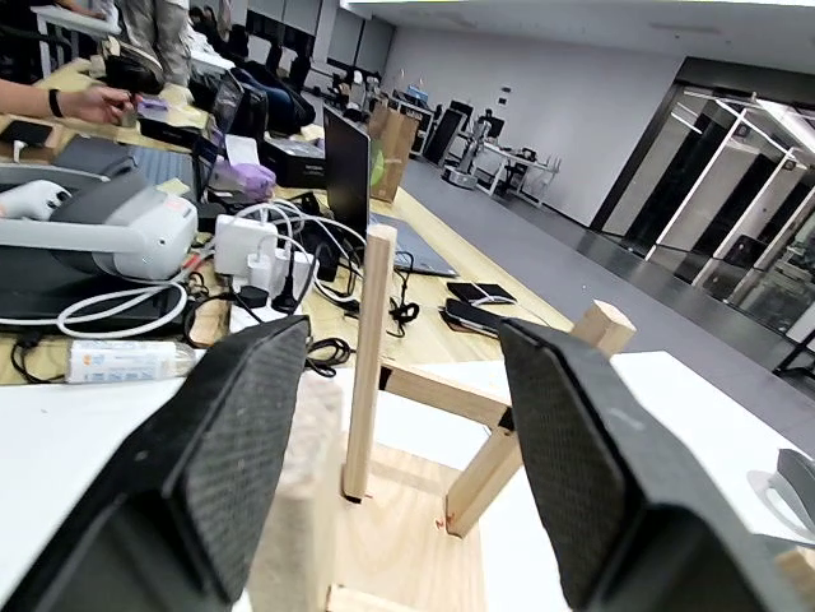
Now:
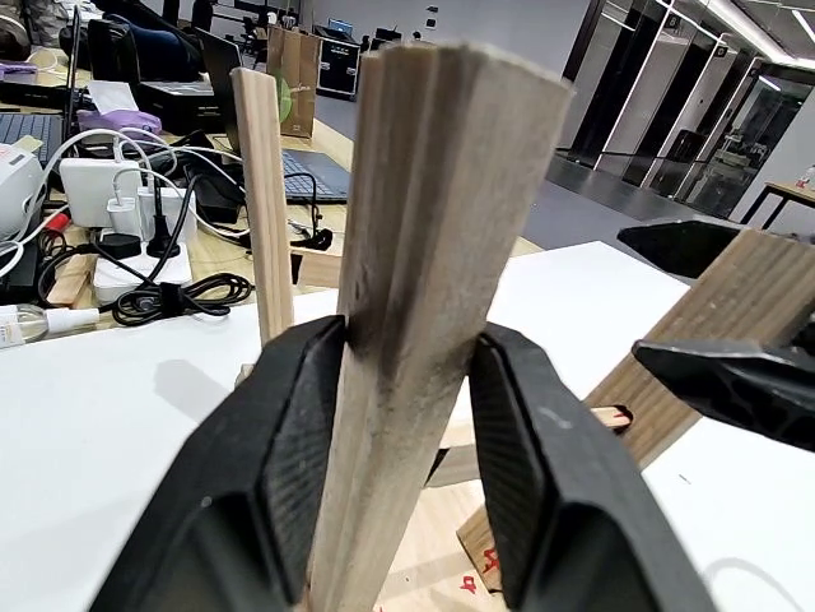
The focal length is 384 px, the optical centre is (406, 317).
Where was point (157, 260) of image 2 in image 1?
[280, 315]
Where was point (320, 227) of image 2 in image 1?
[406, 299]
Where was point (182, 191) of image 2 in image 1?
[310, 258]
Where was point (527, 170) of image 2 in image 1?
moved
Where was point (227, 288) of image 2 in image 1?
[332, 350]
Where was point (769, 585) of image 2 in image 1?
out of view
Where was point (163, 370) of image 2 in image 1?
hidden
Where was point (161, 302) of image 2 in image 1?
hidden
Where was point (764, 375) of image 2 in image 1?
out of view
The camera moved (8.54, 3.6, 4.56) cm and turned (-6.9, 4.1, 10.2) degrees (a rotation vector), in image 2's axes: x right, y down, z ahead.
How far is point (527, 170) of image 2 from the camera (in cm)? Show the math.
Match in image 1: it moved, so can't triangulate
Estimated depth ~ 7.0 cm
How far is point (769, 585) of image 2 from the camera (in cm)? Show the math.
Match in image 1: out of view, so can't triangulate
Estimated depth ~ 30.8 cm
